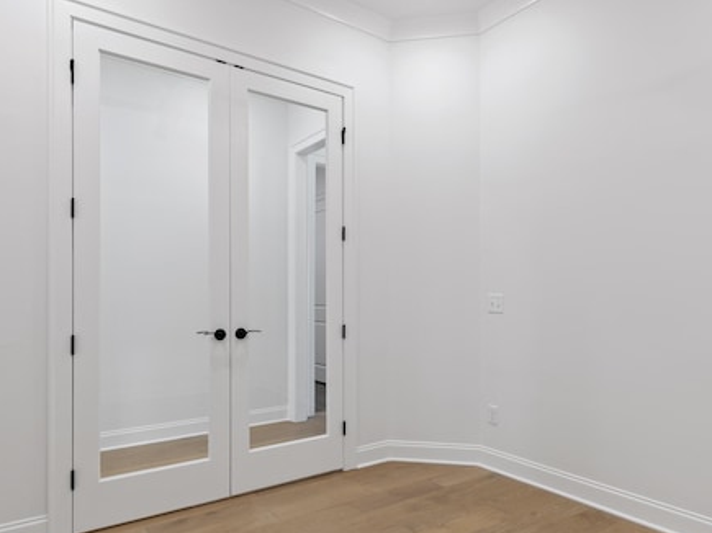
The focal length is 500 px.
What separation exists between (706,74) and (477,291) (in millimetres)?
1726

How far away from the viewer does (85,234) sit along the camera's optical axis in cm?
249

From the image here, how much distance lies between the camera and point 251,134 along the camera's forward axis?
305cm

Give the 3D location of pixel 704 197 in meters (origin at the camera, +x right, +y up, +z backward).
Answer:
(1.64, 0.32, -2.38)

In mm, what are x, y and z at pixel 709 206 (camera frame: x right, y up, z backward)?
(1652, 274, -2361)

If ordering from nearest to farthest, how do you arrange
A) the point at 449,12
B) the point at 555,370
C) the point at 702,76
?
the point at 702,76 < the point at 555,370 < the point at 449,12

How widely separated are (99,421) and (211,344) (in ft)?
2.20

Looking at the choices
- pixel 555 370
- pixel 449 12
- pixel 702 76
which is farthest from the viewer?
pixel 449 12

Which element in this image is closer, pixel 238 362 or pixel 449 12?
pixel 238 362

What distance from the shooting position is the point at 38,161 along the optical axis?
239 cm

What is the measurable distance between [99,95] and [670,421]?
10.7 ft

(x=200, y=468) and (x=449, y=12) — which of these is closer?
(x=200, y=468)

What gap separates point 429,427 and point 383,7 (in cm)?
291

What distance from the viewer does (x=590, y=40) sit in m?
2.94

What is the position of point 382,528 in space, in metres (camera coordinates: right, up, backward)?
(0.13, -1.32, -2.45)

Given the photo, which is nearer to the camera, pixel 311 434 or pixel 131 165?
pixel 131 165

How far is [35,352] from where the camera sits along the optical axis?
2322 millimetres

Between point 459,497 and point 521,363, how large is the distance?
3.04ft

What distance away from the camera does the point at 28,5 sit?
7.87 feet

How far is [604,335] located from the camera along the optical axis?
2.77 metres

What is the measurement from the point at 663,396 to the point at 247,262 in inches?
92.3

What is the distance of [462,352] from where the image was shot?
347cm

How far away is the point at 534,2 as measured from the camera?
3254 millimetres
